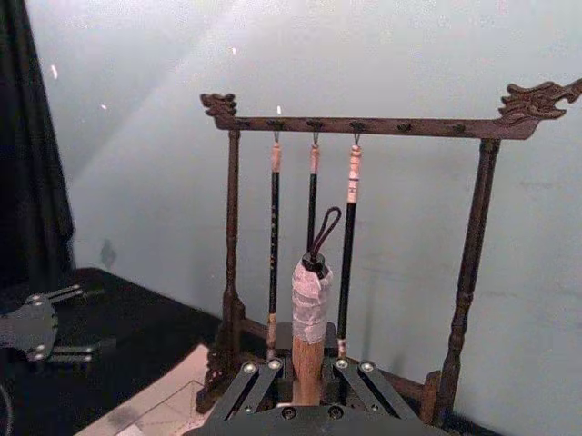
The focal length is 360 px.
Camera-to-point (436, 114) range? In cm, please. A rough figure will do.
39 cm
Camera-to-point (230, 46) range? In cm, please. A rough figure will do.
52 cm
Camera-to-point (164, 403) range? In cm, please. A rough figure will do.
44 cm
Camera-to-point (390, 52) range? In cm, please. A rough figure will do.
40 cm
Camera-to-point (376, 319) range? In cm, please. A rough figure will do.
48 cm
